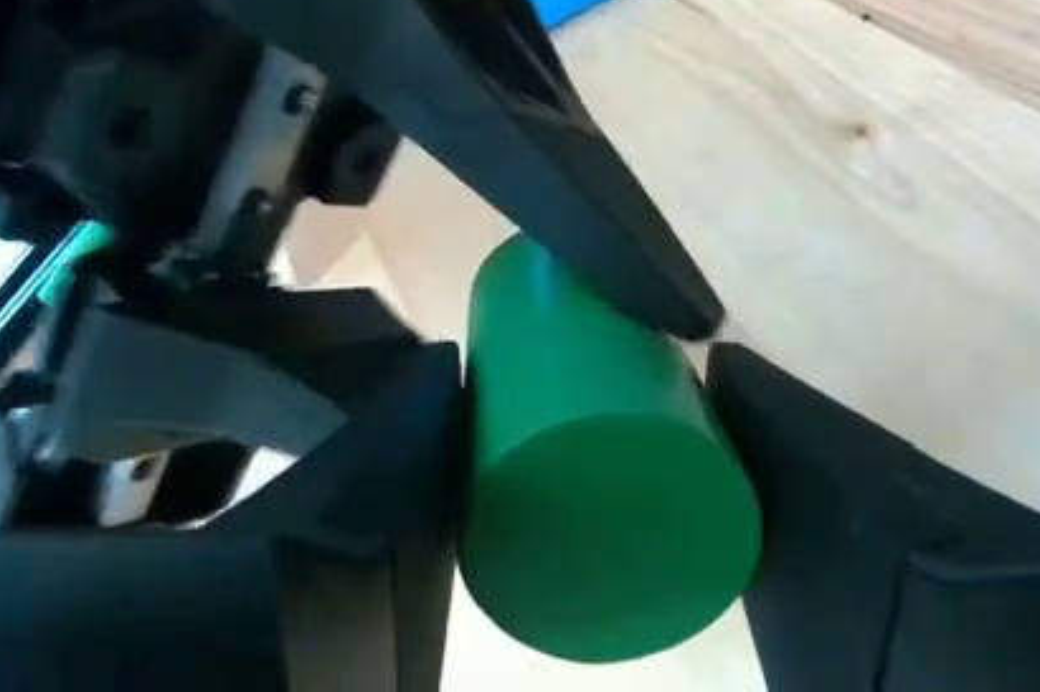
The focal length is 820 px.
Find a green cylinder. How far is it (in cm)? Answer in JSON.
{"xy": [612, 531], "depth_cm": 8.2}
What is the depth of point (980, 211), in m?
0.208
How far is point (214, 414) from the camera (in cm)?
12.8
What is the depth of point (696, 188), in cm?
26.8
